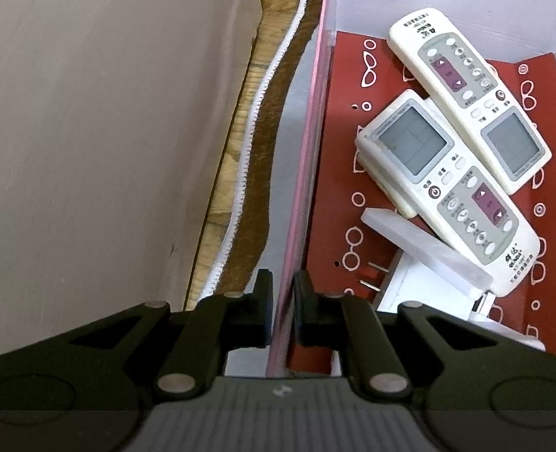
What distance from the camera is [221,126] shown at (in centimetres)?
25.4

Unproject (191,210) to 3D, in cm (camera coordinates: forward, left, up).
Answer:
(23.3, 5.6, 1.0)

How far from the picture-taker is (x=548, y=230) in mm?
203

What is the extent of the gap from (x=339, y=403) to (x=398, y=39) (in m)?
0.241

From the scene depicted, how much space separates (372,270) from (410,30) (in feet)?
0.554

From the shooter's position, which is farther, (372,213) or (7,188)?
(372,213)

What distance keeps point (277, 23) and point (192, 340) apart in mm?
305

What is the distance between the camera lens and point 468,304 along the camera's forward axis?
0.190m

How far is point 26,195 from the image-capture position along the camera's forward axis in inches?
3.64

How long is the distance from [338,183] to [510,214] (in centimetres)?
11.5

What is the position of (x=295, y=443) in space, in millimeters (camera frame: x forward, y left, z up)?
(50, -3, -34)

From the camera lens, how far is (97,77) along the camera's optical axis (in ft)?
0.368

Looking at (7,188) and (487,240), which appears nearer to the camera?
(7,188)

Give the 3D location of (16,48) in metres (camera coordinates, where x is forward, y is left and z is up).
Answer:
(0.073, 0.073, 0.048)

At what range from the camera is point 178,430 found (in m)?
0.051

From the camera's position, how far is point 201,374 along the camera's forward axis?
6.3cm

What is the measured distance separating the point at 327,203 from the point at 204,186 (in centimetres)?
8.5

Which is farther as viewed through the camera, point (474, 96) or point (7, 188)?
point (474, 96)

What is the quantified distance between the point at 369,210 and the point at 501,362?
15.7 centimetres

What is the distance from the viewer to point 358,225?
231 millimetres

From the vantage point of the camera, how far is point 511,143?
204mm
